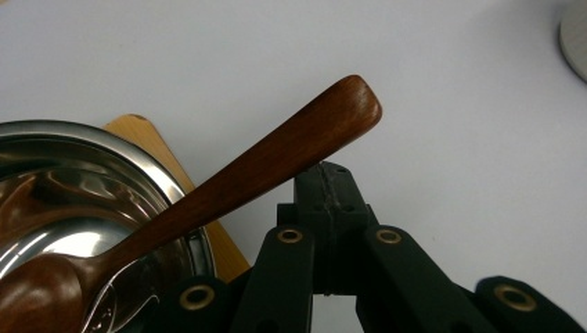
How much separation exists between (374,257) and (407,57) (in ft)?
0.54

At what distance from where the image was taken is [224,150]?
0.17 m

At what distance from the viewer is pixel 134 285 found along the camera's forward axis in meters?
0.12

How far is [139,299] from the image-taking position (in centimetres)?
12.2

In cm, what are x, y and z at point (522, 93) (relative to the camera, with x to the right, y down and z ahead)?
(14.4, -4.6, 18.7)

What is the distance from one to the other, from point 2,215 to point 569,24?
1.065 ft

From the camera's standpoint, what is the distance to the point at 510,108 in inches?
7.23

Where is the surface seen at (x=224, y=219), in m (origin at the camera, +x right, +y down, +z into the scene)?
(-0.035, 0.027, 0.153)

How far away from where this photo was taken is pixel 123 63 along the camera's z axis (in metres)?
0.18

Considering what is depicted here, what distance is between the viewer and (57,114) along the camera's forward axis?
0.17m

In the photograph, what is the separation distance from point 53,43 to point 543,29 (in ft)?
1.04

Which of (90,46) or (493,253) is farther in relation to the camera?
(90,46)

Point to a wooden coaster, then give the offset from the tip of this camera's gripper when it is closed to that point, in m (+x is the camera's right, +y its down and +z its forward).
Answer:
(146, 132), offset (-0.089, -0.026, 0.048)

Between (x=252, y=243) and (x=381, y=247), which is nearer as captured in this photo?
(x=381, y=247)

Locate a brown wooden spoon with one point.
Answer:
(277, 156)

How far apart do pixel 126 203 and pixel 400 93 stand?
160mm

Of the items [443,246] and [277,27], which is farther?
[277,27]

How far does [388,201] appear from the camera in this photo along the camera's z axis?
161 mm

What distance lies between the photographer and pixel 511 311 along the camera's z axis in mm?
52

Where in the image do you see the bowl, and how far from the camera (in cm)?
(103, 136), 11.1 cm
